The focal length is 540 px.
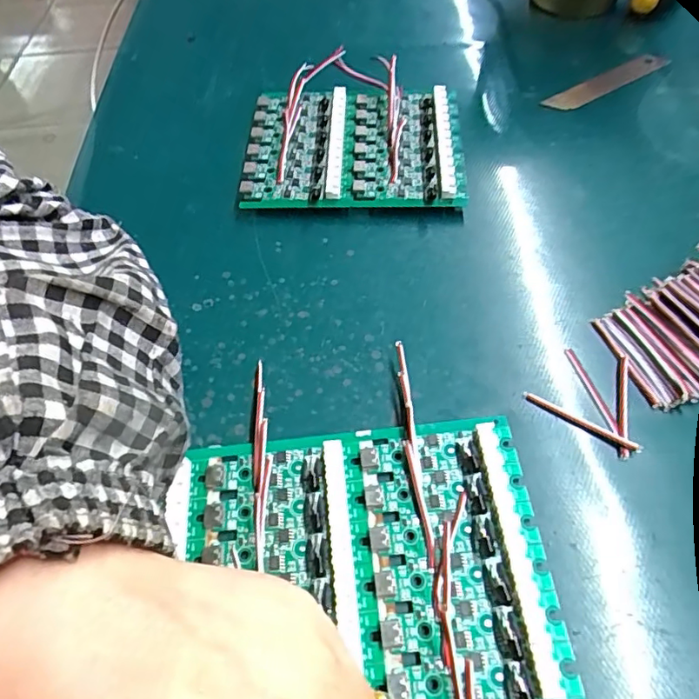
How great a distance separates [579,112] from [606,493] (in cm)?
23.8

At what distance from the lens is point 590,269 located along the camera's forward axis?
270 mm

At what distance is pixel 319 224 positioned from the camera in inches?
11.68

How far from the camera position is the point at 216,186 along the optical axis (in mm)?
313

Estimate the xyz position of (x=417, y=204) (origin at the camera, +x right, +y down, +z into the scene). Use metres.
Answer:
(0.037, -0.078, 0.291)

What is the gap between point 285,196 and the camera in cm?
30.0

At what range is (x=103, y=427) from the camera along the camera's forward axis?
165 mm

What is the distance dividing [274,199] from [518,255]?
135 millimetres

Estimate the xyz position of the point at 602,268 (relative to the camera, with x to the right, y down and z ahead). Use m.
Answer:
(0.127, -0.041, 0.270)

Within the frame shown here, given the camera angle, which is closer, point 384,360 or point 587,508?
point 587,508

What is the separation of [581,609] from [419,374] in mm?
109

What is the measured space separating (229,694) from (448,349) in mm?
167

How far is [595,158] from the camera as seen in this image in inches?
12.23

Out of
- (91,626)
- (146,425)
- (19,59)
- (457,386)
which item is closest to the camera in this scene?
(91,626)

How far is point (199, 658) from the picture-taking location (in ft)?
0.423

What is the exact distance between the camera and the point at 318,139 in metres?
0.320

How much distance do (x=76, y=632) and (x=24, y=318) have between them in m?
0.097

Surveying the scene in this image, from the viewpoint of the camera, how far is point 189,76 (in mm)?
386

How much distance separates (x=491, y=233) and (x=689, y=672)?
202mm

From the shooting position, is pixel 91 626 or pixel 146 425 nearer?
pixel 91 626

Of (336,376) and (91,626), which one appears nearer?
(91,626)

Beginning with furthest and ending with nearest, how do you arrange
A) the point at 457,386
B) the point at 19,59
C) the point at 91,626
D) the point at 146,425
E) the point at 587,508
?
the point at 19,59
the point at 457,386
the point at 587,508
the point at 146,425
the point at 91,626

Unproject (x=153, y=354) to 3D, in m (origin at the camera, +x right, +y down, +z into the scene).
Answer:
(-0.077, 0.002, 0.211)
